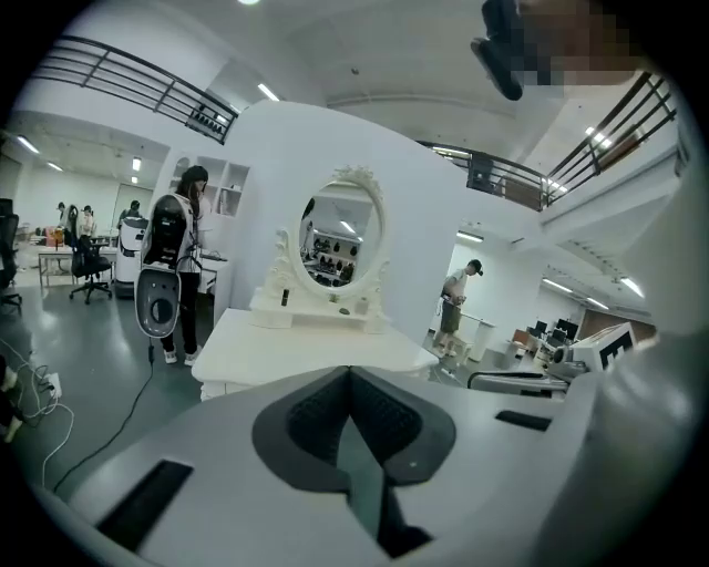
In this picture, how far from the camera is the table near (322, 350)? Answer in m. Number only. 0.61
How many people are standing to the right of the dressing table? One person
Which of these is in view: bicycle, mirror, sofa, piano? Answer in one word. Mirror
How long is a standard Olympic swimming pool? 50 metres
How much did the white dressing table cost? Can't tell from the photo
